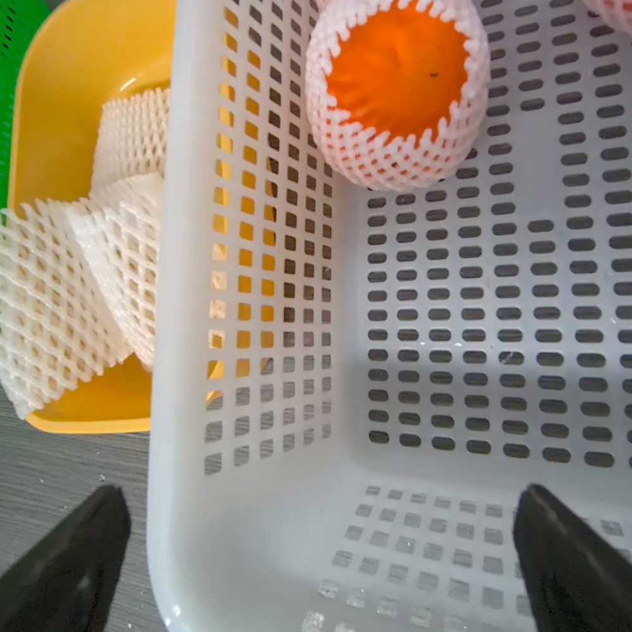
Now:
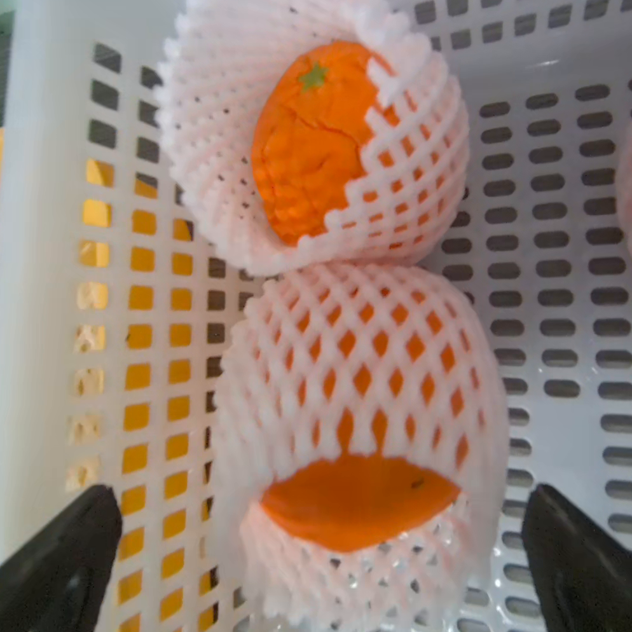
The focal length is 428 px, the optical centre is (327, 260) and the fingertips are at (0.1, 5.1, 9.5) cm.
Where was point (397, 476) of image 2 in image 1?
[424, 60]
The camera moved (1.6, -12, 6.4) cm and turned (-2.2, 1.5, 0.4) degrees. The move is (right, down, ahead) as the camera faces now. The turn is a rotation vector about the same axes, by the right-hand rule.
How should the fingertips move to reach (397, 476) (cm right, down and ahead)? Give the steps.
Same point in image 1: (424, 60)
Lens distortion: small, but non-square pixels can throw off triangulation
Estimated depth ≈ 9.7 cm
Right of the camera ≈ 1.6 cm
Down from the camera ≈ 4.6 cm
From the fingertips = (right, down, depth) - fingertips = (1.6, 4.6, 9.7) - (0.1, 5.1, 9.5) = (1.5, -0.5, 0.2) cm
Would the fingertips close on that exact spot? yes
